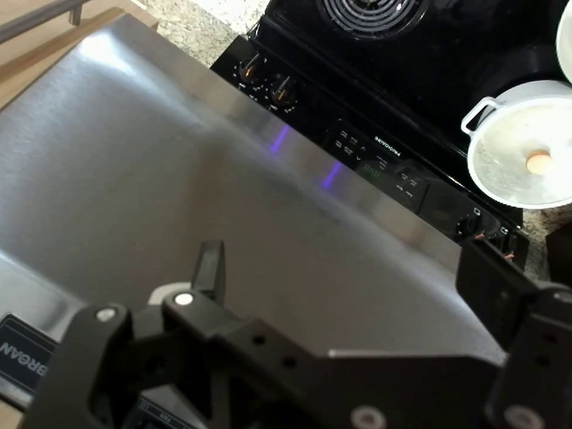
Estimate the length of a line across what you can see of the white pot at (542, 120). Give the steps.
Actual span ≈ 25.1 cm
Edge pixels: (536, 81), (547, 207)
Span in pixels = √((547 − 536)² + (207 − 81)²) = 126 px
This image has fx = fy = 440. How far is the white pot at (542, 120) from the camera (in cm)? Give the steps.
Distance = focal length × actual span ÷ span in pixels = 440 × 25.1 ÷ 126 = 87.7 cm
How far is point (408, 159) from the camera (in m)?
0.928
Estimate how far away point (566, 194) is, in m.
0.862
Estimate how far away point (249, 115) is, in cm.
23.2
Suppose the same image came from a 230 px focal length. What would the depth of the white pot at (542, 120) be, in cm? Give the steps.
Distance = focal length × actual span ÷ span in pixels = 230 × 25.1 ÷ 126 = 45.8 cm
